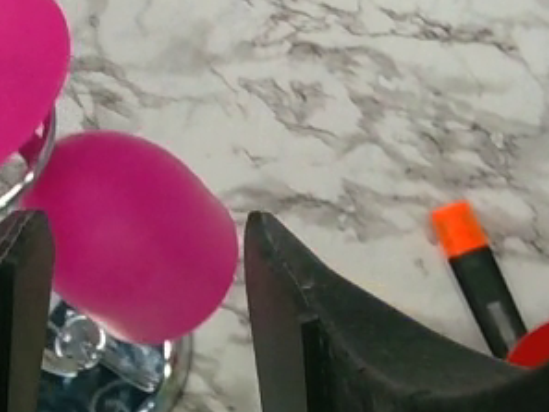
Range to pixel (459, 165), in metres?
Somewhere near 0.522 metres.

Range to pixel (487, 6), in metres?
Somewhere near 0.553 metres.

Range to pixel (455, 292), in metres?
Somewhere near 0.499 metres.

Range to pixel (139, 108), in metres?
Somewhere near 0.577 metres.

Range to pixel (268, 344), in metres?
Somewhere near 0.116 metres.

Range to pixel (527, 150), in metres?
Somewhere near 0.518 metres.

